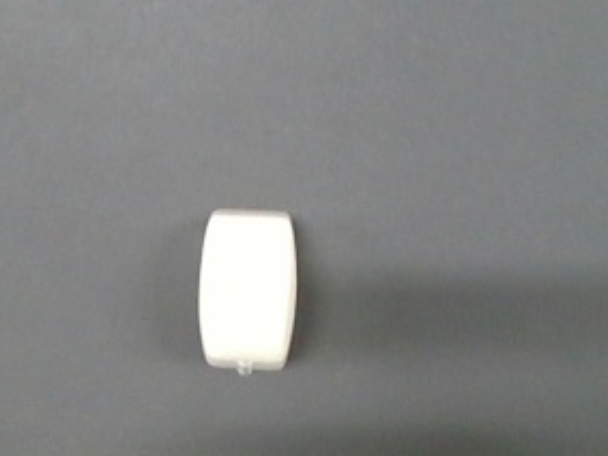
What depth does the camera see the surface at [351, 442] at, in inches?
14.3 in.
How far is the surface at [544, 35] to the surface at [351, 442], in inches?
7.4 in.
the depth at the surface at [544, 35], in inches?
13.4 in.
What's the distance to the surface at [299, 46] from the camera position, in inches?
13.4 in.
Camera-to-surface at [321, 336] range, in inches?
14.0 in.
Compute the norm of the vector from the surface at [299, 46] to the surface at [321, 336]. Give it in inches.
4.7 in.
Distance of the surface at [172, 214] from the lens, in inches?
13.7 in.
